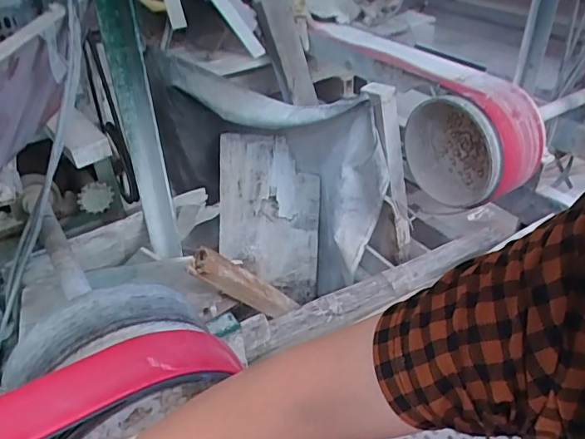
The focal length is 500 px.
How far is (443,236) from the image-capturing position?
71.36 inches

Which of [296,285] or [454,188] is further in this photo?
[296,285]

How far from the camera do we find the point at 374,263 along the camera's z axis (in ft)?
4.698

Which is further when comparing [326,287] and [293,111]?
[326,287]

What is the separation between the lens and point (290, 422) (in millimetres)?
330

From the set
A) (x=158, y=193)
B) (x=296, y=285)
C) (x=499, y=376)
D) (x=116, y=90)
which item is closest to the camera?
(x=499, y=376)

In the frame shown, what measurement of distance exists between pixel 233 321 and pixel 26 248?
0.385 m

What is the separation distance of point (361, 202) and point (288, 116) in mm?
317

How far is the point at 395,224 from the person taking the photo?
54.68 inches

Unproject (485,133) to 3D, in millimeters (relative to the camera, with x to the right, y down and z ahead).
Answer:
(428, -191, 1112)

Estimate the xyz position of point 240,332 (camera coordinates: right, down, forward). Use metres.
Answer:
(-0.097, 0.212, 0.939)

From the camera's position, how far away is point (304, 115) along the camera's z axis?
1.368 m

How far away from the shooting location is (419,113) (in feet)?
4.215

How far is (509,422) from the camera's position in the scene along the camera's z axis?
0.259m

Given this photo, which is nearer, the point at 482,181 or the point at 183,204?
the point at 183,204

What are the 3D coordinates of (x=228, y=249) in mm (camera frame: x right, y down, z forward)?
(-198, 93, 1538)

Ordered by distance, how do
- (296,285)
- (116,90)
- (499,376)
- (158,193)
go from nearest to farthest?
(499,376) → (116,90) → (158,193) → (296,285)

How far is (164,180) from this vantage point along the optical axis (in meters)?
1.000

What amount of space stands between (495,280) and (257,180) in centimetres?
127.5

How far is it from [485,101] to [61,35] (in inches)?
34.28

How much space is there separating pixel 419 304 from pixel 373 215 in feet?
3.470

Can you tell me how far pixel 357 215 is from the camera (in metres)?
1.346

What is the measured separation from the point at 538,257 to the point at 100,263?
3.279 feet
